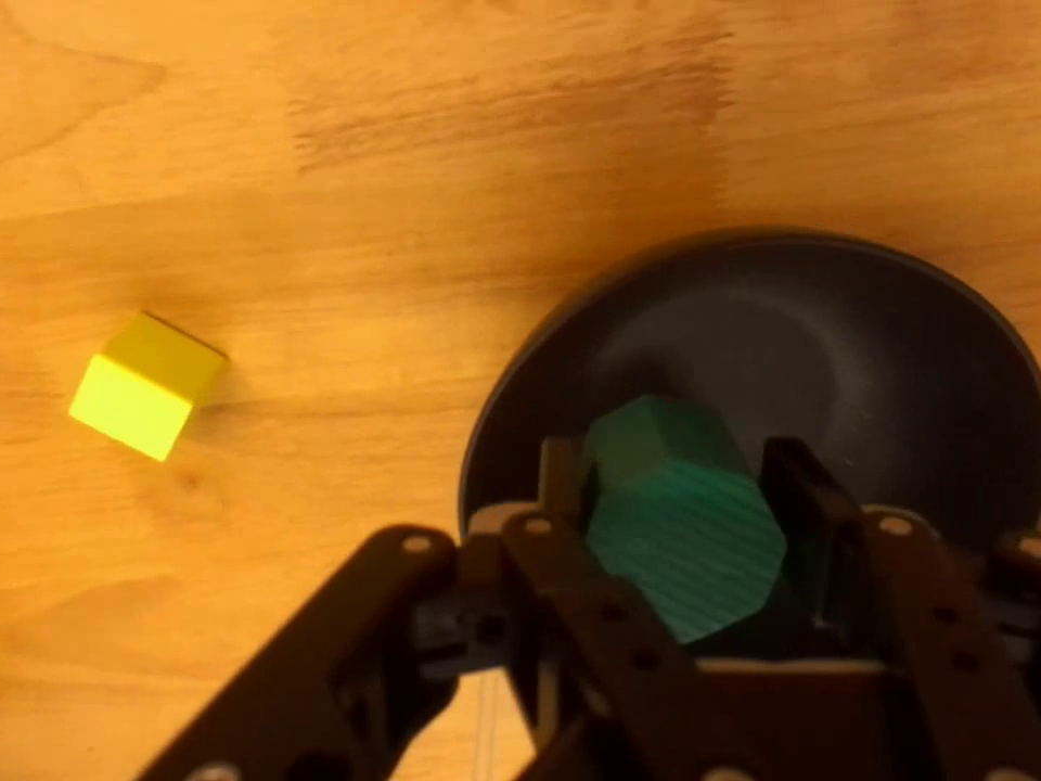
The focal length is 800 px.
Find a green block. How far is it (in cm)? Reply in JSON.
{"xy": [682, 541], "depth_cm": 15.0}
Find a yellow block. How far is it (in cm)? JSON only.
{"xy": [148, 385], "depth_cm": 26.2}
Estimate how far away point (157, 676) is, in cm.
36.8
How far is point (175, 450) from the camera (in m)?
0.31
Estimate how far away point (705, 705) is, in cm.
7.8
